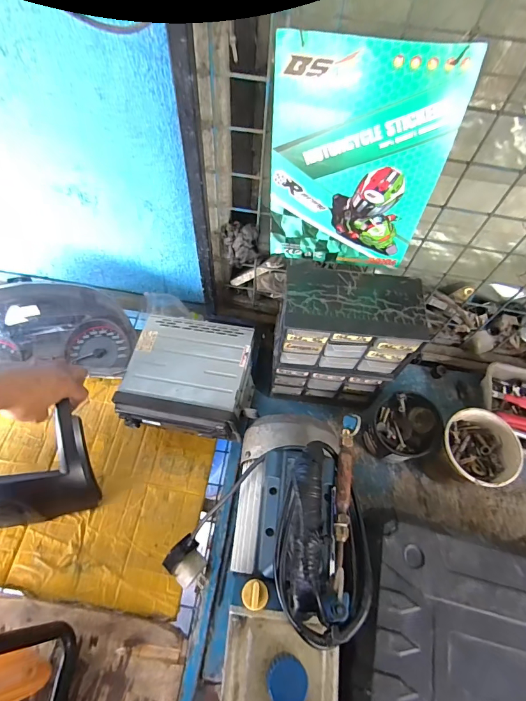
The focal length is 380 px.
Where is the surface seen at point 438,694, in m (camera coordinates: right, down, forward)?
(0.184, 0.359, 0.393)

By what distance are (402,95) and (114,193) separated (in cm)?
38.1

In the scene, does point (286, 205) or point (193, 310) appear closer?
point (286, 205)

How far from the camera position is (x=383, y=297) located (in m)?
0.478

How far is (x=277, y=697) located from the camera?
1.073ft

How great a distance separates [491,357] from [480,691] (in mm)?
478

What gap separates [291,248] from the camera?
514 millimetres

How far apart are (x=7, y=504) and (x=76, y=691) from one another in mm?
248

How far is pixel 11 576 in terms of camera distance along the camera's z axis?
1.727ft

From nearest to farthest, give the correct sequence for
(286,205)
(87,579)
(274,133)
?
1. (274,133)
2. (286,205)
3. (87,579)

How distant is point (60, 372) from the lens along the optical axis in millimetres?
477

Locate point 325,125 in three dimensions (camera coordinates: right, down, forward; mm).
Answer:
(62, -223, 373)

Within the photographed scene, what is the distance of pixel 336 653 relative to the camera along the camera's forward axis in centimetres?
37.7

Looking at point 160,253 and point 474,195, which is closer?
point 474,195

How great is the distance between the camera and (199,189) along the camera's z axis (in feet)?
1.497

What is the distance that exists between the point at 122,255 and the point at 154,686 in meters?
0.613

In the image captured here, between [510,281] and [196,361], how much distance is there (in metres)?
0.510

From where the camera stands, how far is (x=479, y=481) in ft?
1.639

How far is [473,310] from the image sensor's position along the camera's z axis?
627 mm

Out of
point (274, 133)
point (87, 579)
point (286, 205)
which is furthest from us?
point (87, 579)

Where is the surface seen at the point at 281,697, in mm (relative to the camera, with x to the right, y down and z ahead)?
(16, 302, 327)

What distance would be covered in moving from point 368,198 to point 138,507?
1.757ft

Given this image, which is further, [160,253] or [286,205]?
[160,253]
